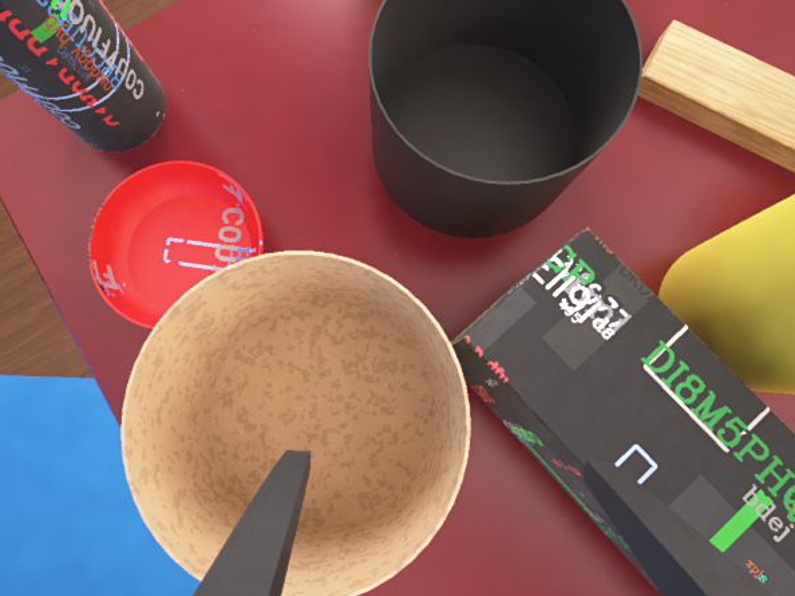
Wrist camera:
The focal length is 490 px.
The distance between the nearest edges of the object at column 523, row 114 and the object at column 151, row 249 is 0.066 m.
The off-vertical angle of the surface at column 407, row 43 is 0 deg.
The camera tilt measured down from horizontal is 79 deg.
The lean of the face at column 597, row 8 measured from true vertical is 0 deg.
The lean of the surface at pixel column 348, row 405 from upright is 90 deg.
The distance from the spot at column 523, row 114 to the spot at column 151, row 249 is 0.211 m.
